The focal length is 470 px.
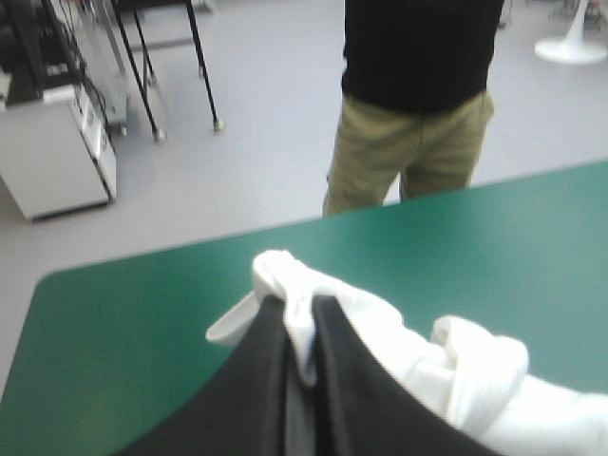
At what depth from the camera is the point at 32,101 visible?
1998mm

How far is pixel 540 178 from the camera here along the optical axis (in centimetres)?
89.5

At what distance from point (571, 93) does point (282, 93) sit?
186.8 centimetres

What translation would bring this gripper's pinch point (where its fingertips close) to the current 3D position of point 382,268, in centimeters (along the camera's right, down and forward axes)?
(12.8, 6.9, 61.8)

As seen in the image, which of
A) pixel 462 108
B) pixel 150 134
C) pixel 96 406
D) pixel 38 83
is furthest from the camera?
pixel 150 134

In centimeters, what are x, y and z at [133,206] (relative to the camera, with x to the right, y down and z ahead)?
(-86.1, 1.0, 244.0)

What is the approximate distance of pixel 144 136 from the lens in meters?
3.040

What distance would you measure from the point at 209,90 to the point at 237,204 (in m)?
1.003

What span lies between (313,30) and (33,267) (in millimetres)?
3211

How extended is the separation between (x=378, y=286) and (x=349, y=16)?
56.7 cm

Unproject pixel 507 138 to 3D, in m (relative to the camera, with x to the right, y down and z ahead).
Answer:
(1.147, -0.367, 2.612)

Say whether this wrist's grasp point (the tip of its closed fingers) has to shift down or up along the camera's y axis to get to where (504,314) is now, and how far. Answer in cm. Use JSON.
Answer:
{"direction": "down", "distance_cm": 12.0}

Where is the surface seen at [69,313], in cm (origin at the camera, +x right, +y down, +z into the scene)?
(-35.0, 16.5, 72.2)

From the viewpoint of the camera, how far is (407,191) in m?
1.326

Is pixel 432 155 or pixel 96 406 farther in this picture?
pixel 432 155

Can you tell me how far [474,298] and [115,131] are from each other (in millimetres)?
2902

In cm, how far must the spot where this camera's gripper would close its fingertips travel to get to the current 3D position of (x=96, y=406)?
58.0

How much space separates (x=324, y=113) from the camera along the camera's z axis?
10.115 feet

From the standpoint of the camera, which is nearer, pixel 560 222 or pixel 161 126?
pixel 560 222

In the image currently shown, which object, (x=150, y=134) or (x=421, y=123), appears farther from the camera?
(x=150, y=134)

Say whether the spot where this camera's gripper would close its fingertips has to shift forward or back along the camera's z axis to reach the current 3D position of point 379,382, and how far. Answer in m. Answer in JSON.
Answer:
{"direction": "back", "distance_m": 0.042}

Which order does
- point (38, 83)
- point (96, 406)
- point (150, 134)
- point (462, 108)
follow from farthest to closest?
point (150, 134)
point (38, 83)
point (462, 108)
point (96, 406)

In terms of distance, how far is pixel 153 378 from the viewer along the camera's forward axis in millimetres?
616

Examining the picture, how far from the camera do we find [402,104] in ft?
3.339

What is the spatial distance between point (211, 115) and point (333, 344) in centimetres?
322.9

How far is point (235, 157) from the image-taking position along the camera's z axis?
274.5 centimetres

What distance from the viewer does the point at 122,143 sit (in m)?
2.983
